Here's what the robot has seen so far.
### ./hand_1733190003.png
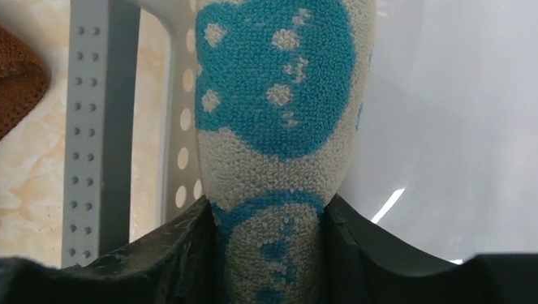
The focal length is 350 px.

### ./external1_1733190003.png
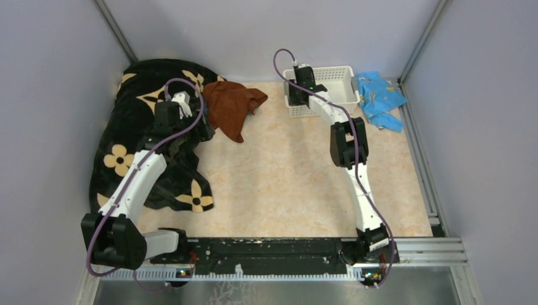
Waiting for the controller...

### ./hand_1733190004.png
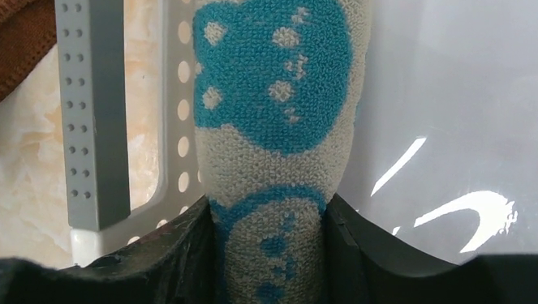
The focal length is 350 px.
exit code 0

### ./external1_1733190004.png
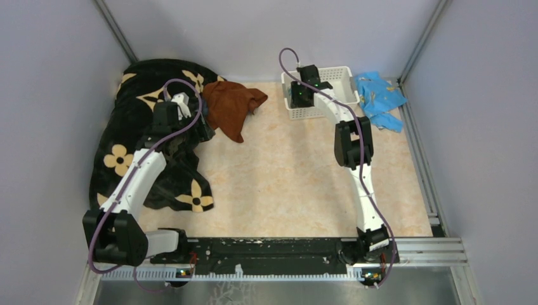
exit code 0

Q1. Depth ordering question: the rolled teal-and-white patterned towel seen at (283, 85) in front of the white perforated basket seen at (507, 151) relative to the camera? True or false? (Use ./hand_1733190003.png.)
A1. True.

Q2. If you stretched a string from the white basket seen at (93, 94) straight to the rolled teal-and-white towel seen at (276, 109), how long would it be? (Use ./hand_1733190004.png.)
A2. 5 centimeters.

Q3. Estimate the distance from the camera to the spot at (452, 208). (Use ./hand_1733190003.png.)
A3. 15 centimeters.

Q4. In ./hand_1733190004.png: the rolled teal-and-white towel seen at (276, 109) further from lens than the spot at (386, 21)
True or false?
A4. False.

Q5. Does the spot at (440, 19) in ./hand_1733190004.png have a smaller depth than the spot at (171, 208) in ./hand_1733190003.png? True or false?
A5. False.

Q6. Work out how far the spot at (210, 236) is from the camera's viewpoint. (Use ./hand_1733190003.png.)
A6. 11 centimeters.

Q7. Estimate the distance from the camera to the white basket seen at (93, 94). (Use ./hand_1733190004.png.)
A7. 10 centimeters.

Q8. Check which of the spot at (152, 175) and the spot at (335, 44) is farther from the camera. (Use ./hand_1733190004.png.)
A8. The spot at (152, 175).

